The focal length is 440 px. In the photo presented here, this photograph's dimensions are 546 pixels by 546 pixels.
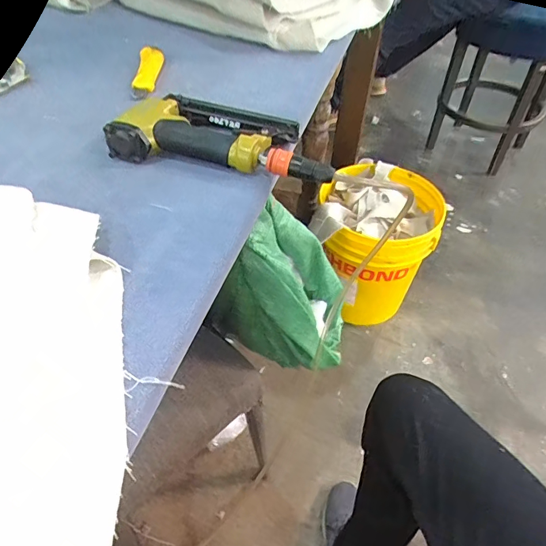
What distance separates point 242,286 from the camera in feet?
2.08

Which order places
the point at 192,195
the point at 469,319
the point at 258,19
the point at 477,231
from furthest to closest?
the point at 477,231, the point at 469,319, the point at 258,19, the point at 192,195

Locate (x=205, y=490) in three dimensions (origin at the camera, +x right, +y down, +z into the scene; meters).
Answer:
(-0.153, 0.497, 0.999)

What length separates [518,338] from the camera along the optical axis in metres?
1.26

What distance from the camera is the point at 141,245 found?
0.42 m

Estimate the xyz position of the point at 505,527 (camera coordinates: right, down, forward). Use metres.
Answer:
(0.261, 0.285, 0.490)

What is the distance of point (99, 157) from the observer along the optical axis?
1.707 feet

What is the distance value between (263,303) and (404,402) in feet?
0.76

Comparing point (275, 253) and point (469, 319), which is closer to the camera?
point (275, 253)

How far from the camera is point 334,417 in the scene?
1.12 meters

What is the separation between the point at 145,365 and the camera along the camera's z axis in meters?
0.33

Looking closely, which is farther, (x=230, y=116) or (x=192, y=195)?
(x=230, y=116)

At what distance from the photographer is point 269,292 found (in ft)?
2.02

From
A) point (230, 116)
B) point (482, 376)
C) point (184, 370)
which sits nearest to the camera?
point (230, 116)

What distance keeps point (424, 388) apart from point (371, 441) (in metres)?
0.10

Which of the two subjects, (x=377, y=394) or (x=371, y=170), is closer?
(x=377, y=394)

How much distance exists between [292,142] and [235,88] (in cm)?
18.2

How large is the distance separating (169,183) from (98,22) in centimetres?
57.7

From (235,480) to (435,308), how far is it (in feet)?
2.50

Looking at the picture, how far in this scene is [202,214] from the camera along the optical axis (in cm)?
45.3

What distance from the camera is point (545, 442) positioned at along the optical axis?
42.27 inches

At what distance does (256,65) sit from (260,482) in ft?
2.88

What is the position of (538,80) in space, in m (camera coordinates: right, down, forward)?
(0.834, -0.605, 1.372)
